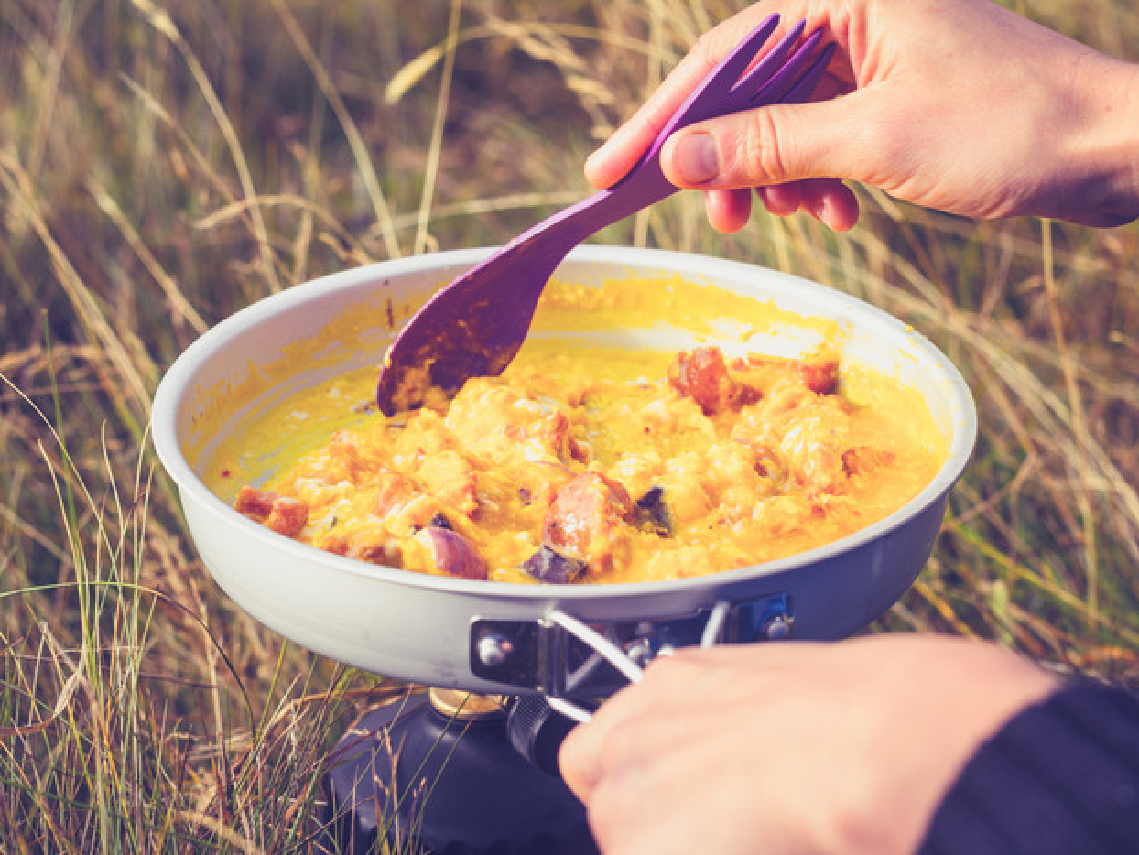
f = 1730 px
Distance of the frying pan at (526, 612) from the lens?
348 mm
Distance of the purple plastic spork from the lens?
459 mm
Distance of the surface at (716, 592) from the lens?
349 mm
